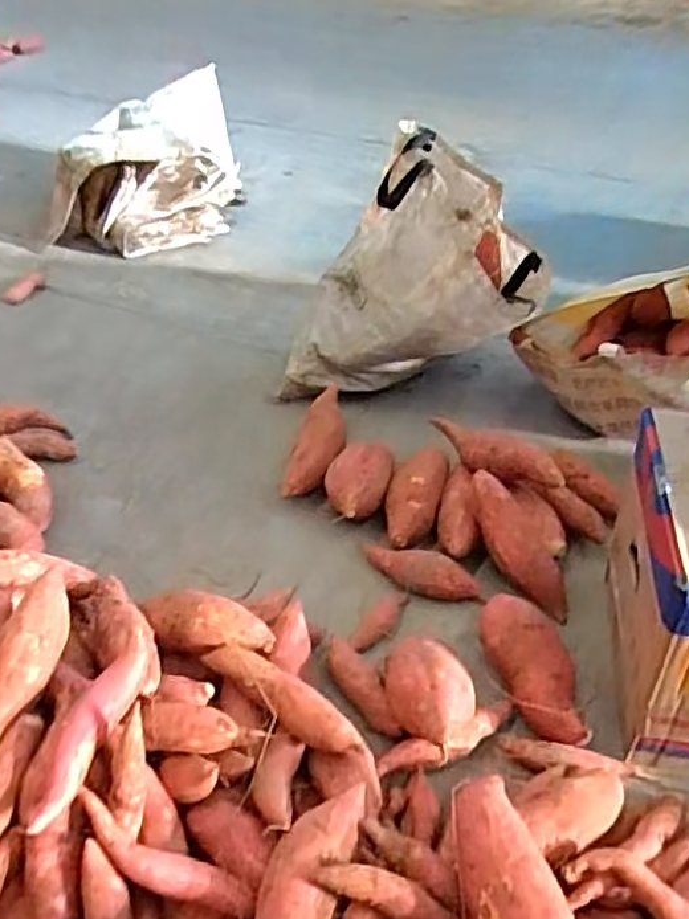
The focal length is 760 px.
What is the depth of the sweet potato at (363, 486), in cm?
112.6
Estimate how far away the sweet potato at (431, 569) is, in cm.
101.5
